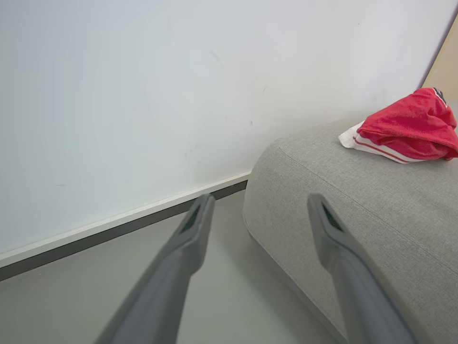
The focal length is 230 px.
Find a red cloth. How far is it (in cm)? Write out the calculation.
Pixel: (410, 127)
Endpoints: (394, 102), (425, 159)
Span in pixels = √((425 - 394)² + (159 - 102)²) = 65 px
Actual span ≈ 10.5 cm
Depth = focal length · actual span / span in pixels = 230 · 10.5 / 65 = 37.2 cm
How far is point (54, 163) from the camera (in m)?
0.434
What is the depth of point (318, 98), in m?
0.838
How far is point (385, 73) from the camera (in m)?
1.026
